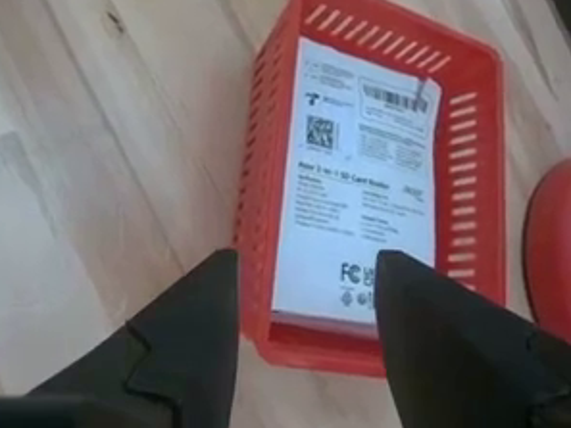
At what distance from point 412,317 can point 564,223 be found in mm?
295

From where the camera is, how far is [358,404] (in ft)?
0.936

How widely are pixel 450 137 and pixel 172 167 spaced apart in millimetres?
132

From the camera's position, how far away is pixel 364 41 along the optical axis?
27.2 cm

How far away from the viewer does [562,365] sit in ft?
0.225

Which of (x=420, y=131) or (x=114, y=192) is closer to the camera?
(x=114, y=192)

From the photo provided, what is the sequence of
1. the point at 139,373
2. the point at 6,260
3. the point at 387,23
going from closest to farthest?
the point at 139,373, the point at 6,260, the point at 387,23

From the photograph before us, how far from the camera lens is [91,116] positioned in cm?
24.4

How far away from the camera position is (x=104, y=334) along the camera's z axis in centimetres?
23.2

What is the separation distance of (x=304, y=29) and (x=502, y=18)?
0.630 ft

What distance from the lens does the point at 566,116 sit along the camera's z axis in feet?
1.331

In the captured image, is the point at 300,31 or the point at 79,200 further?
the point at 300,31

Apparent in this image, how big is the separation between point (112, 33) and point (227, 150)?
7.0 centimetres

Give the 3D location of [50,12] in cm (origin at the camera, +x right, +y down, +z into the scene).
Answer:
(-9.6, -8.2, 24.4)

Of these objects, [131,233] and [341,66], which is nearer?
[131,233]

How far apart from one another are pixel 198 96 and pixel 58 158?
6.8cm

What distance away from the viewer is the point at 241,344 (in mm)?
261

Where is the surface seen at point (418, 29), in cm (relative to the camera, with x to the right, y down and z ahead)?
(5.8, -8.2, 27.4)

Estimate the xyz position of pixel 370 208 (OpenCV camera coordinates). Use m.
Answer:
(0.035, -0.003, 0.264)

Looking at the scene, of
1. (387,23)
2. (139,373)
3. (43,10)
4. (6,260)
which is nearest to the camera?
(139,373)

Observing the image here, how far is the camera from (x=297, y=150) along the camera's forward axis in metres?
0.250

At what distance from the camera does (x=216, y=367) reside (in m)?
0.079
